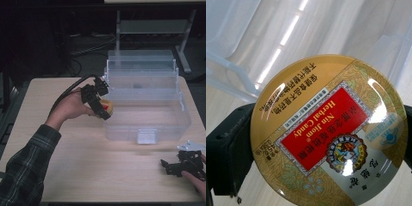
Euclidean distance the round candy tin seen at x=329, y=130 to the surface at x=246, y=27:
0.233 m
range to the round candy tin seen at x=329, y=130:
0.077 m
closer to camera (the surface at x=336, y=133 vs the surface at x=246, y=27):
the surface at x=336, y=133
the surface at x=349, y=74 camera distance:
0.077 m
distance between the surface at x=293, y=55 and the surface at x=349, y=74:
0.188 m
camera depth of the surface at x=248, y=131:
0.082 m
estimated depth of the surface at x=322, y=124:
0.077 m
